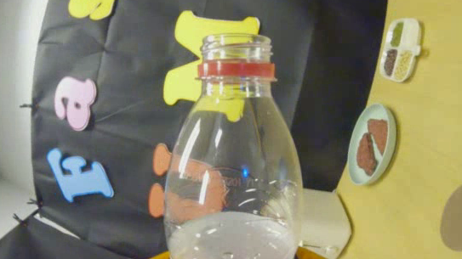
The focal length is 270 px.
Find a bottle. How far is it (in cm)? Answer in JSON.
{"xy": [232, 198], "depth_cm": 9.8}
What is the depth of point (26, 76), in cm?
107.4
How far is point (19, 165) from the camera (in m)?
1.18
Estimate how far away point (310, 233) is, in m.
0.54
